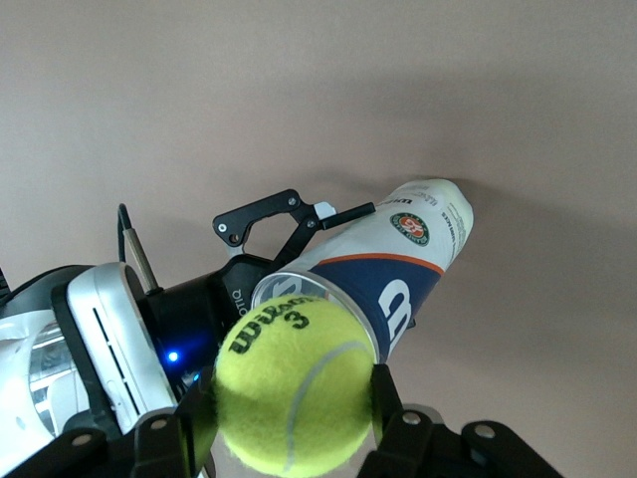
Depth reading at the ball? 12.5cm.
